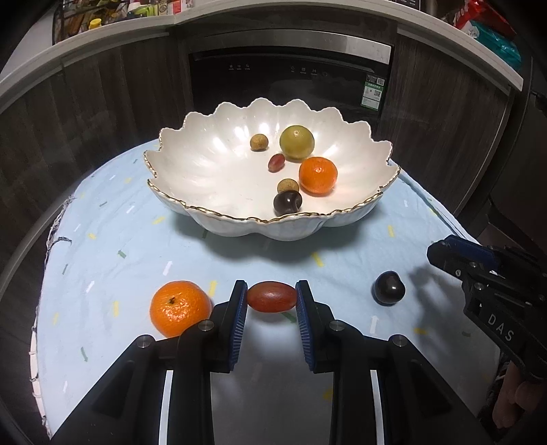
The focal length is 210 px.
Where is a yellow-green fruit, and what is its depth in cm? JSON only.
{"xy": [297, 142], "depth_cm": 25.5}
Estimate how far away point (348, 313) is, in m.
0.151
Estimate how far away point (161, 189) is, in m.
0.157
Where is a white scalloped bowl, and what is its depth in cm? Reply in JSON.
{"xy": [208, 173], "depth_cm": 26.0}
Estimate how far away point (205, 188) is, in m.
0.239
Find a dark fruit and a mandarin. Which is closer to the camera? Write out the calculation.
Dark fruit: at (287, 201), depth ≈ 19.6 cm
Mandarin: at (179, 305), depth ≈ 12.2 cm
Compare the depths: 12.2 < 19.6
Answer: mandarin
